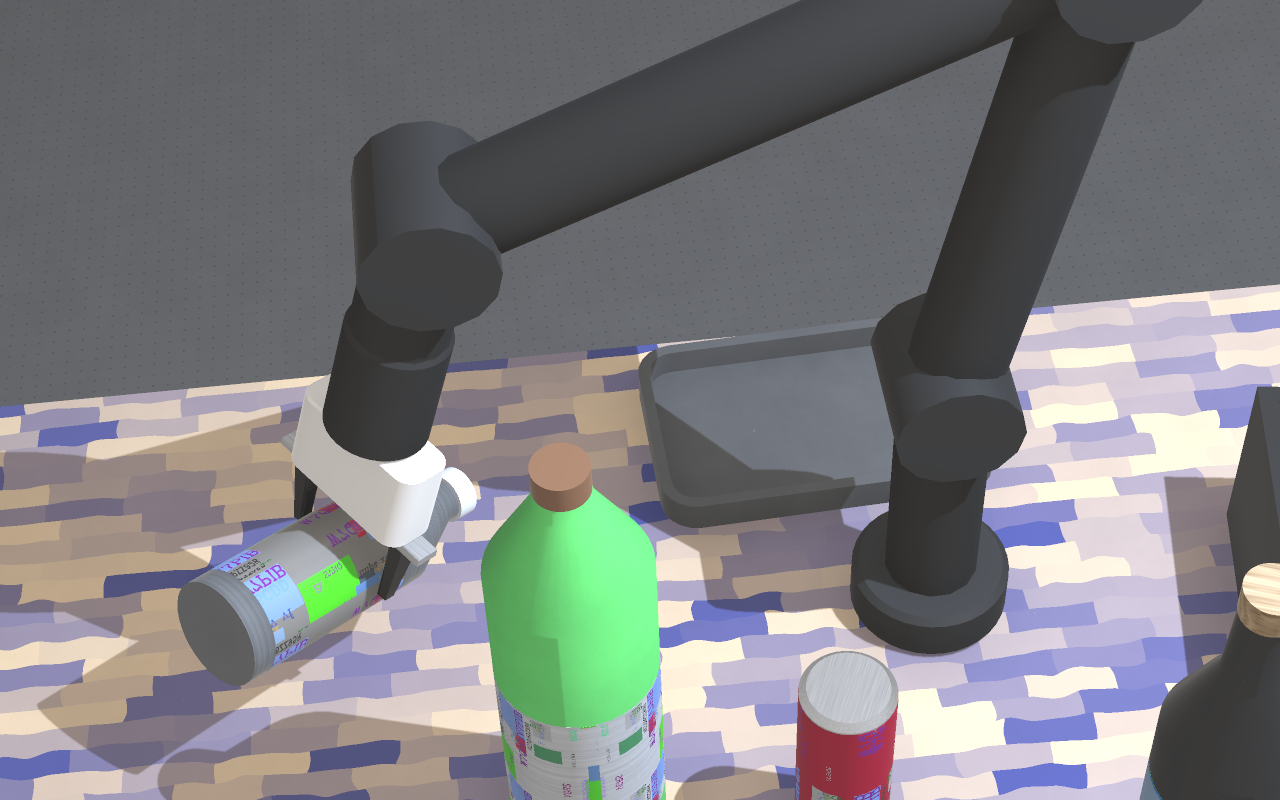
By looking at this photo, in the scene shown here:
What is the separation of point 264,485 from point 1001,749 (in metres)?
0.50

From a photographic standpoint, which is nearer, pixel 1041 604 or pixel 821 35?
pixel 821 35

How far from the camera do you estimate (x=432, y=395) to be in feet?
4.17

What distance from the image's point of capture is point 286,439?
1363 millimetres

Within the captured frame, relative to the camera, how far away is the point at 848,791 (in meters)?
1.30

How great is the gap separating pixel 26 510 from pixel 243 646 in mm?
301

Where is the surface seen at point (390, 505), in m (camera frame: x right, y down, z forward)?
(-0.135, 0.057, 1.302)

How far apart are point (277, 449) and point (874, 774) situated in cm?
48.6

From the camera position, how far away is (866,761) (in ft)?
4.20

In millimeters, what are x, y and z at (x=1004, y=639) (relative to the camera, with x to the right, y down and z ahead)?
(220, 144, 1455)

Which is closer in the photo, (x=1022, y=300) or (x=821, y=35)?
(x=821, y=35)

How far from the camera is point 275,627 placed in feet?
4.31

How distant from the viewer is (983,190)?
120.8 cm

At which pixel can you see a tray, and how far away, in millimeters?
(767,425), 1569 millimeters

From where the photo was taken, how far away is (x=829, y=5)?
1127 millimetres

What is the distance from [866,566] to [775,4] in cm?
147.4

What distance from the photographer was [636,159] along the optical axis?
3.795 feet

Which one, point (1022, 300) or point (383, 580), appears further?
point (383, 580)
